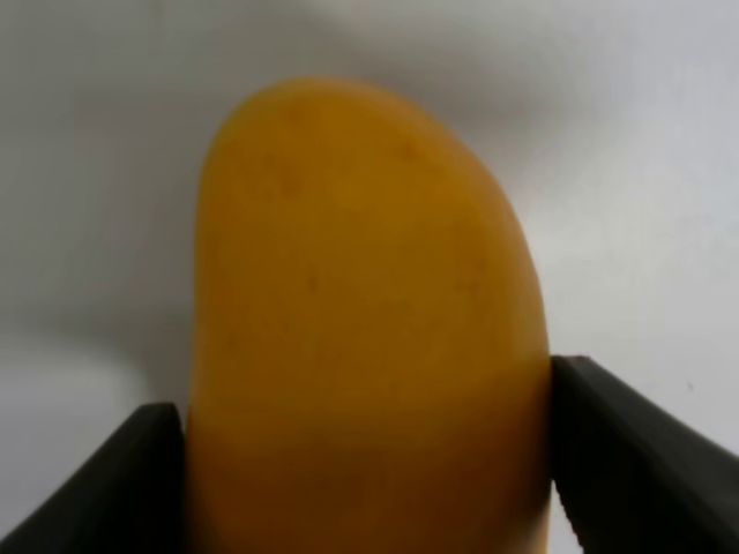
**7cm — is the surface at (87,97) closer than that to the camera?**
No

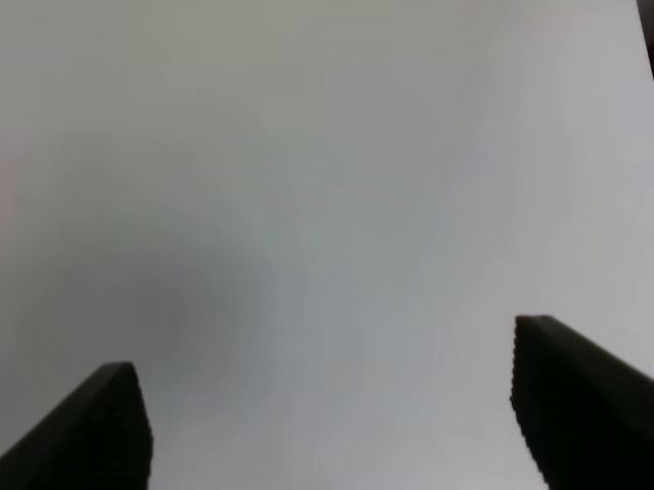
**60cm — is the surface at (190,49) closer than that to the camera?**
Yes

